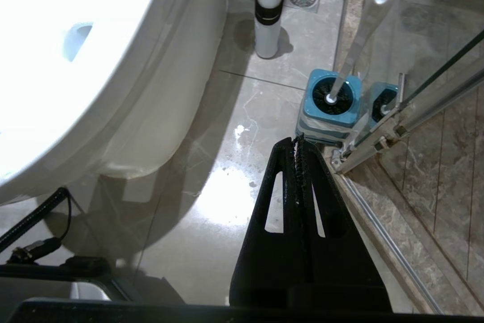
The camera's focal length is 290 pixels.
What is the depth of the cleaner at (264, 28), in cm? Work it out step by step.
Real span ≈ 5.5 cm
Opposite edges: (254, 28), (280, 29)
Apparent span = √((280 - 254)² + (29 - 28)²) = 26 px
Distance = focal length · real span / apparent span = 290 · 5.5 / 26 = 61.3 cm
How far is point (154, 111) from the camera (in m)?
0.49
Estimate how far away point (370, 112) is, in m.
0.45
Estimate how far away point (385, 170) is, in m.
0.62
